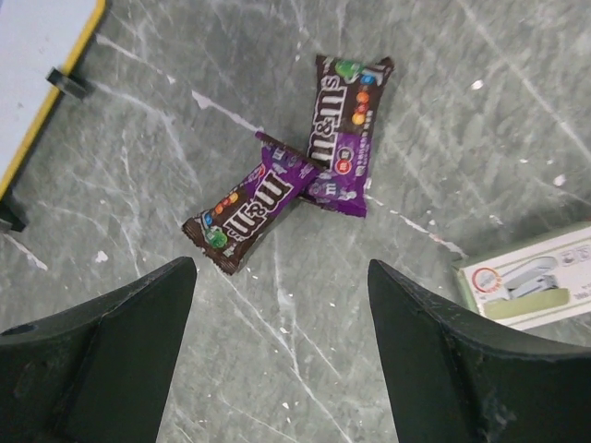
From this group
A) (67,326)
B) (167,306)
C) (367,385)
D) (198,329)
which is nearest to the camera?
(67,326)

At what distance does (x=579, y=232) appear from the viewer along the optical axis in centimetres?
23.8

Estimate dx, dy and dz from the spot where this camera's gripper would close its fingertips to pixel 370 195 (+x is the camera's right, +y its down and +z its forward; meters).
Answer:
(0.061, -0.042, 0.147)

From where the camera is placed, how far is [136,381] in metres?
0.10

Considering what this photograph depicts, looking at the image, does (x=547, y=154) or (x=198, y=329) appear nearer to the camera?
(x=547, y=154)

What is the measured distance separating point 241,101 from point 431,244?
201 millimetres

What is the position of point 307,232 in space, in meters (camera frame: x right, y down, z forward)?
(0.011, 0.007, 0.308)

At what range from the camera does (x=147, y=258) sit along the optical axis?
1.110ft

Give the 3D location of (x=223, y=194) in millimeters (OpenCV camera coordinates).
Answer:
(-63, -26, 321)

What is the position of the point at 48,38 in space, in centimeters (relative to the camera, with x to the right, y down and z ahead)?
(-21.3, -16.1, 31.0)

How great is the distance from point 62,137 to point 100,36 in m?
0.10

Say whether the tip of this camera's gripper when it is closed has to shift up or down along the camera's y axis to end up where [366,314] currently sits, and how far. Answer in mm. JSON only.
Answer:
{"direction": "down", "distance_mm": 56}

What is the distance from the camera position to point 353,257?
0.30 meters

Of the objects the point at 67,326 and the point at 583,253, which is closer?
the point at 67,326

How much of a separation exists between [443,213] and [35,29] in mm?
374

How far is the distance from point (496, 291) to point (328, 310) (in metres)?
0.13

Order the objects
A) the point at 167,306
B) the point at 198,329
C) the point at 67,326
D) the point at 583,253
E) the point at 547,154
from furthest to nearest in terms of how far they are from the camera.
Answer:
1. the point at 198,329
2. the point at 547,154
3. the point at 583,253
4. the point at 167,306
5. the point at 67,326

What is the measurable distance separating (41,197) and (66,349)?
0.36 metres

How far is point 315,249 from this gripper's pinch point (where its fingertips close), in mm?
158

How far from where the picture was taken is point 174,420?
0.34m

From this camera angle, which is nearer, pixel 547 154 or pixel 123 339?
pixel 123 339

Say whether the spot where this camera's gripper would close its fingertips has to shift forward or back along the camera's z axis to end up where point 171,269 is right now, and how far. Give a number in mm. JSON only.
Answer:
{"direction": "back", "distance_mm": 24}

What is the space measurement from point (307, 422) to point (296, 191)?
0.20 meters

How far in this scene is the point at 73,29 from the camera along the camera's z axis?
1.027 ft

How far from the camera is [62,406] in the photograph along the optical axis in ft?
0.22

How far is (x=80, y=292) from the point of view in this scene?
1.160 ft

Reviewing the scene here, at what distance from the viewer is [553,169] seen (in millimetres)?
269
